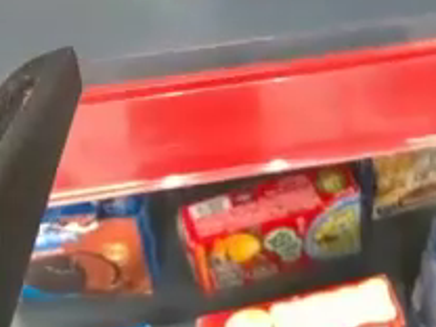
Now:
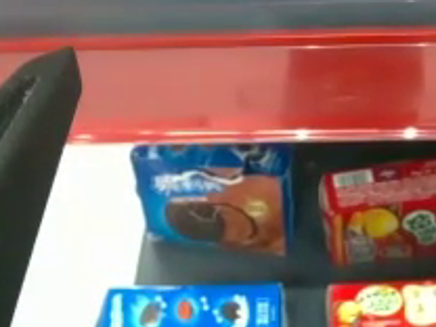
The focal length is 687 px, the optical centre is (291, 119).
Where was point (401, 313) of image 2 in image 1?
out of view
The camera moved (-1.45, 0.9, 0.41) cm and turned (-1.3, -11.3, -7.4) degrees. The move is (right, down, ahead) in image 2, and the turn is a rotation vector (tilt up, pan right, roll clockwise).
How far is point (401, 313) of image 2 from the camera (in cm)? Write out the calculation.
In image 1: out of view, so can't triangulate
Depth by eye ~ 48.8 cm
